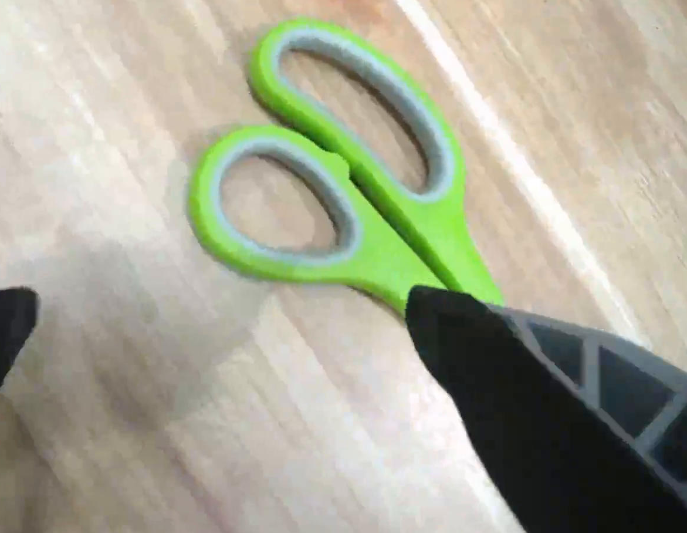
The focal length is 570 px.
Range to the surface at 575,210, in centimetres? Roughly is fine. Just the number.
20
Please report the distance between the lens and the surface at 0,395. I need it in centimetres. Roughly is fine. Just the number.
13
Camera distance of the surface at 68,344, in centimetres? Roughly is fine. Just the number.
14
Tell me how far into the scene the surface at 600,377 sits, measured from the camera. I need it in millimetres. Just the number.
84
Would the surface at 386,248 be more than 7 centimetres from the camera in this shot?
Yes.
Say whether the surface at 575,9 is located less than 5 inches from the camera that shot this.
No.
